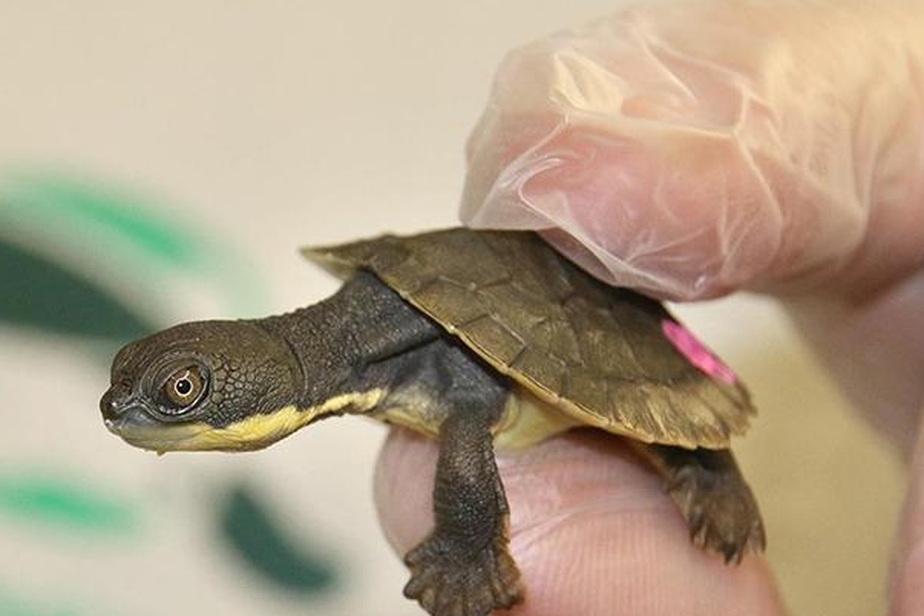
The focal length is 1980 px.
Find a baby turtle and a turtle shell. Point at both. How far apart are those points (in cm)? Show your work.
Baby turtle: at (455, 389), depth ≈ 11.1 cm
Turtle shell: at (558, 331), depth ≈ 10.8 cm
Offset across the image ≈ 0.6 cm
Depth offset = 11.1 - 10.8 = 0.3 cm
Distance = sqrt(offset across the image^2 + depth offset^2) = sqrt(0.6^2 + 0.3^2) = 0.7 cm
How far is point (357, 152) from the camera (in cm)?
16.6
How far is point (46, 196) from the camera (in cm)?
16.3
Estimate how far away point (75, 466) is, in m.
0.156
